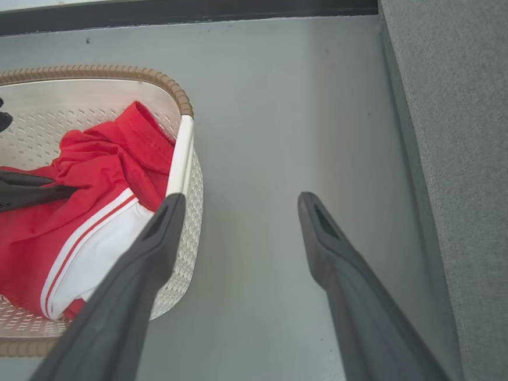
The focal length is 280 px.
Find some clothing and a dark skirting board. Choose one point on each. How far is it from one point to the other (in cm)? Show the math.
Clothing: pixel (100, 195), depth ≈ 26.2 cm
Dark skirting board: pixel (159, 9), depth ≈ 47.5 cm
Gap across the image ≈ 31.8 cm
Depth gap = 47.5 − 26.2 = 21.3 cm
Distance = √(gap across the image² + depth gap²) = √(31.8² + 21.3²) = 38.3 cm
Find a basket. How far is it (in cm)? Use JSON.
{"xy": [83, 71], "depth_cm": 26.3}
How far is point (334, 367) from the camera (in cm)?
27.3
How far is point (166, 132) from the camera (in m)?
0.313
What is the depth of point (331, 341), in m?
0.284
